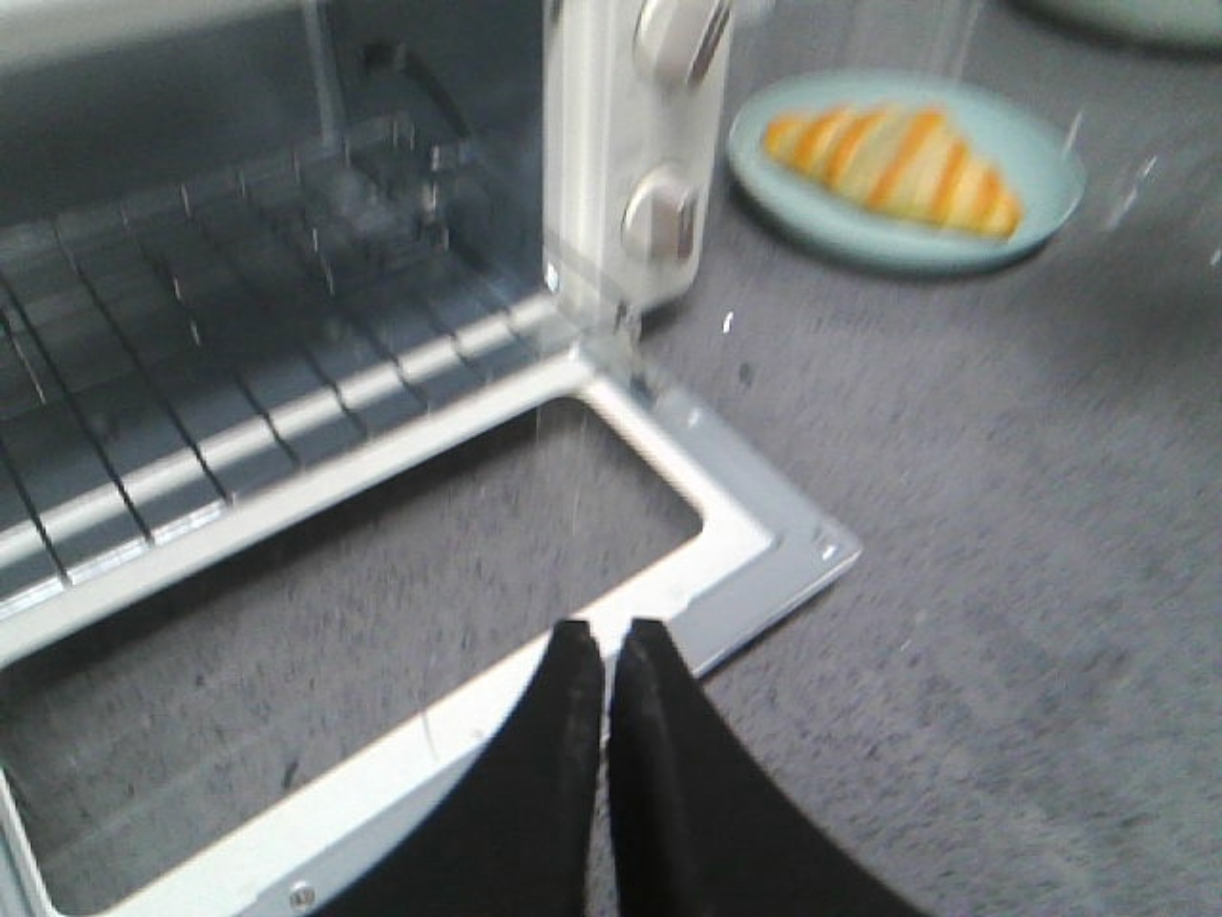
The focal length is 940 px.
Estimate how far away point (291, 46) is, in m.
0.476
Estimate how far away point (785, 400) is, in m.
0.434
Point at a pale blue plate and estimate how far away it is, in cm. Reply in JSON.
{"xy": [1033, 153], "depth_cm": 58.1}
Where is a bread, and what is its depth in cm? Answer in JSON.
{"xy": [898, 161], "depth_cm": 52.3}
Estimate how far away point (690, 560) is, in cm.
32.2
